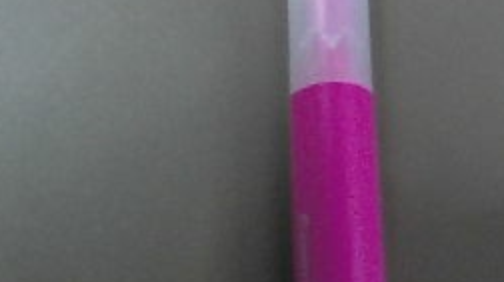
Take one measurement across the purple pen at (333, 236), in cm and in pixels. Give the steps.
Real size ≈ 1.5 cm
Endpoints: (294, 238), (380, 235)
Apparent size = sqrt((380 - 294)^2 + (238 - 235)^2) = 86 px
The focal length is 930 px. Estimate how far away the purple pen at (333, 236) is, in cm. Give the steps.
Depth = focal length * real size / apparent size = 930 * 1.5 / 86 = 16.2 cm
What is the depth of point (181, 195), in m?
0.176
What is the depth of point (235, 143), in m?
0.178
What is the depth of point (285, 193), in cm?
17.5
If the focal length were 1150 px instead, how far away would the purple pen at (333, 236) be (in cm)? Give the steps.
Depth = focal length * real size / apparent size = 1150 * 1.5 / 86 = 20.1 cm
